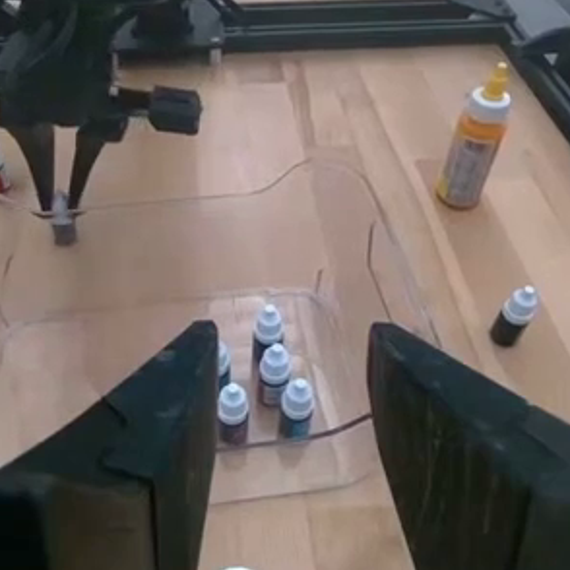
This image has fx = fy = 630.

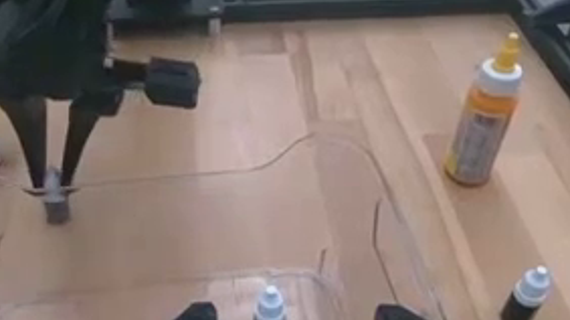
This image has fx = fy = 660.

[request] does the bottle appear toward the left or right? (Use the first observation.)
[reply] Right
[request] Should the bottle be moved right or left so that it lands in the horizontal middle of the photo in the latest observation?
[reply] Left
